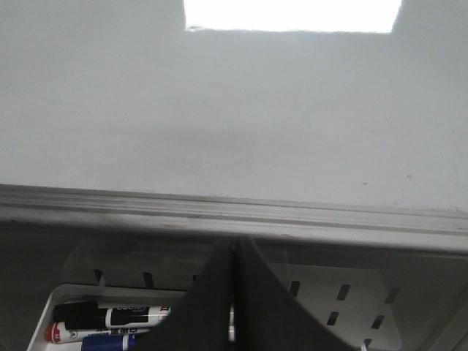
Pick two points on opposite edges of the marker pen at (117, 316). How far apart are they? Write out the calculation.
Physical size ≈ 1.4 cm
Edges: (117, 307), (118, 326)
Apparent size = √((118 - 117)² + (326 - 307)²) = 19 px
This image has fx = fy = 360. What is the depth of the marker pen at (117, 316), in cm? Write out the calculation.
Depth = focal length × physical size / apparent size = 360 × 1.4 / 19 = 26.5 cm
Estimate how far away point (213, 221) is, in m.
0.197
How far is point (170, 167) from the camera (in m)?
0.197
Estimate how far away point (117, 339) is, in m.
0.266
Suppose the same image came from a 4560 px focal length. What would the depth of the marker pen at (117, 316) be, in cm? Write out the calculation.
Depth = focal length × physical size / apparent size = 4560 × 1.4 / 19 = 336.0 cm
